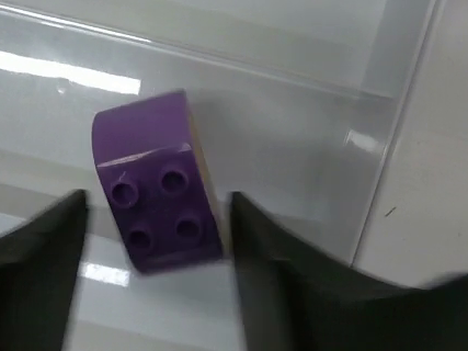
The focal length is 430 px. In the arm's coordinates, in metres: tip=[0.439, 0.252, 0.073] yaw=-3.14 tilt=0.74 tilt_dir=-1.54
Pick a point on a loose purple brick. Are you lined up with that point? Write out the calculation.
Loose purple brick: at (153, 182)
Spot straight below the gripper: (157, 201)
Error right in the image ~ 0.000 m
Error up in the image ~ 0.010 m
Image right, in the arm's axes = (cos(yaw), sin(yaw)) = (cos(-3.14), sin(-3.14)) = (-1.000, -0.002)
Image up, in the arm's axes = (-sin(yaw), cos(yaw)) = (0.002, -1.000)
Move = error right * image right + error up * image up = 0.000 * (-1.000, -0.002) + 0.010 * (0.002, -1.000) = (0.000, -0.010) m
New position = tip + move = (0.439, 0.252) + (0.000, -0.010) = (0.439, 0.242) m
Distance to move = sqrt(0.000**2 + (-0.010)**2) = 0.010 m
Lined up (within 0.02 m)? 0.010 < 0.02, so yes
